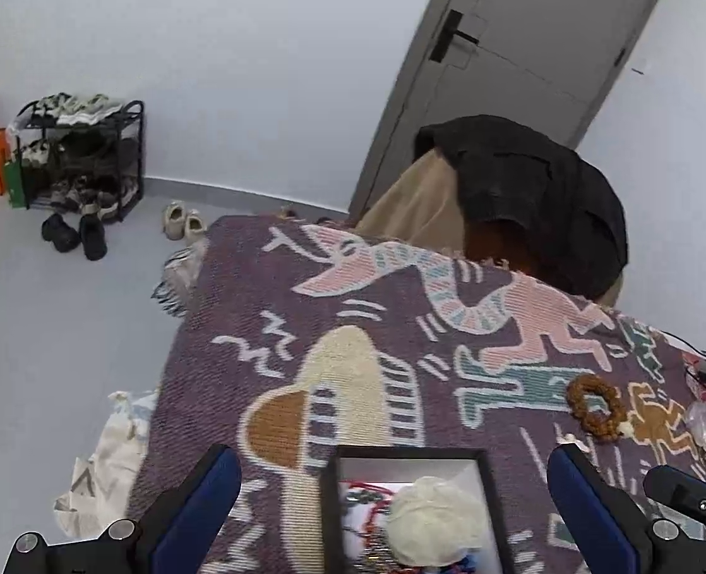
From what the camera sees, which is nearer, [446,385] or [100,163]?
[446,385]

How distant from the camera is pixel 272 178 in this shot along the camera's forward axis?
67.72 inches

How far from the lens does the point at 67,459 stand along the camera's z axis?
78.5cm

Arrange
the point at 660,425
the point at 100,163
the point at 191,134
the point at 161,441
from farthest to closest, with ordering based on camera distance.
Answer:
the point at 191,134 > the point at 100,163 > the point at 660,425 > the point at 161,441

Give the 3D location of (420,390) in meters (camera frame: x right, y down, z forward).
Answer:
(0.060, 0.091, 0.331)

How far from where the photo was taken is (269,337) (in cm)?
32.9

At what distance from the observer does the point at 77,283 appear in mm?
1205

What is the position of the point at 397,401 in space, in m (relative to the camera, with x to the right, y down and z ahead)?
(0.037, 0.096, 0.315)

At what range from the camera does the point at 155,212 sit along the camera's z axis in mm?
1622

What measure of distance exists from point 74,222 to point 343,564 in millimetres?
1779

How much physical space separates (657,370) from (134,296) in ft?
4.925

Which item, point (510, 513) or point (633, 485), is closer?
point (510, 513)

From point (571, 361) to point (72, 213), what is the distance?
6.205 feet

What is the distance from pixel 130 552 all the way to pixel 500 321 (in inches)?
17.50

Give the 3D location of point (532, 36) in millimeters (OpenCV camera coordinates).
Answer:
(690, -1062, 1235)

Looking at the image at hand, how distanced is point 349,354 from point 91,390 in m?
1.034

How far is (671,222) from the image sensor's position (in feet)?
3.198

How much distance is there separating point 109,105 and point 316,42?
873mm

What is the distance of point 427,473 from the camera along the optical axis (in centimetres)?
24.0

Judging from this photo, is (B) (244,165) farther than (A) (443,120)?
Yes

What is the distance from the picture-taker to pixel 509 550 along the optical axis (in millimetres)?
179

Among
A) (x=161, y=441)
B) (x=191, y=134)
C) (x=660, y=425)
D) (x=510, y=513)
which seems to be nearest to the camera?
(x=161, y=441)

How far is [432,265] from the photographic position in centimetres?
45.2
